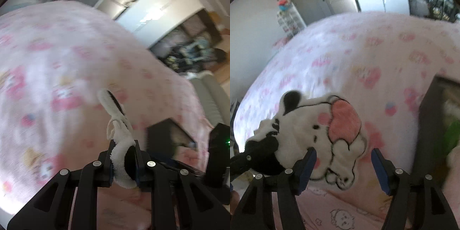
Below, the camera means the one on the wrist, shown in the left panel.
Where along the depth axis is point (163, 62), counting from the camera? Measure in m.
Point (163, 62) sits about 1.785 m away.
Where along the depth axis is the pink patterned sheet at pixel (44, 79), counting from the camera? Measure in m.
The pink patterned sheet at pixel (44, 79) sits about 0.218 m away.
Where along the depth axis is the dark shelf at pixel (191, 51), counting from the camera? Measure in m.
The dark shelf at pixel (191, 51) sits about 1.415 m away.
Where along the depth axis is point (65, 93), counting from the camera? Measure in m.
Point (65, 93) sits about 0.245 m away.
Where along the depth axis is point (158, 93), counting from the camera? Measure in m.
Point (158, 93) sits about 0.573 m away.
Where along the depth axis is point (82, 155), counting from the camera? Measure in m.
Point (82, 155) sits about 0.210 m away.
